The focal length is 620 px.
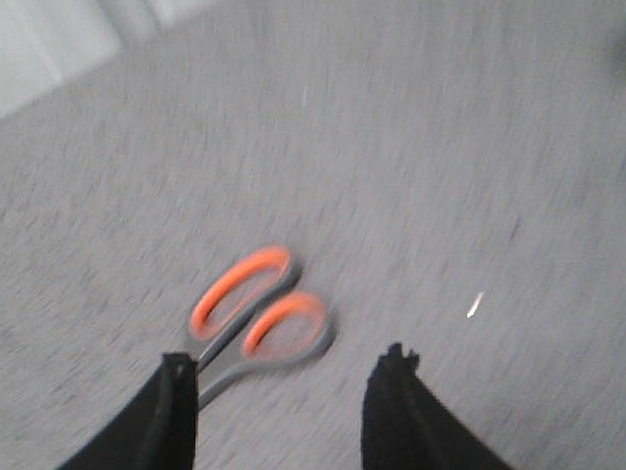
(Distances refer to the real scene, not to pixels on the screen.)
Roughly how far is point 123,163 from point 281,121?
0.118 meters

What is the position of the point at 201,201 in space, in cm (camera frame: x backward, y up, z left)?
(-40.7, 2.2, 7.3)

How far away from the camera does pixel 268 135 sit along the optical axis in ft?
1.423

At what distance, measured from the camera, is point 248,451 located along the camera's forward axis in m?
0.296

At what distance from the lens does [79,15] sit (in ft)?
1.652

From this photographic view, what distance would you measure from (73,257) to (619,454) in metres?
0.318

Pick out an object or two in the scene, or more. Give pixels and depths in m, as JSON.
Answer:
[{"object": "scissors", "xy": [258, 318], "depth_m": 0.337}]

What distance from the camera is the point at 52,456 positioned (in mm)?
315

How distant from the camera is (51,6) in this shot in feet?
1.588

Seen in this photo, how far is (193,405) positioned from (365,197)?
286 mm

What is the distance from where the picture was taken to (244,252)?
373 mm

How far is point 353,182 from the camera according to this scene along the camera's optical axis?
39.0 cm

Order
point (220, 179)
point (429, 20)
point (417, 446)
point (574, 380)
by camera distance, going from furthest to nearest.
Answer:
point (429, 20) > point (220, 179) > point (574, 380) > point (417, 446)

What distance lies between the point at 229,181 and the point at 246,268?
0.082 meters

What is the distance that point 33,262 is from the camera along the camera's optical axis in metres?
0.403

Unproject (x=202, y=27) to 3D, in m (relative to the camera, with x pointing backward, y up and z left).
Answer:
(-0.544, 0.182, 0.097)

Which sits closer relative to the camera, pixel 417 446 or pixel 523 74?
pixel 417 446

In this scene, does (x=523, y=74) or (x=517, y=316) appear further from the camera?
(x=523, y=74)
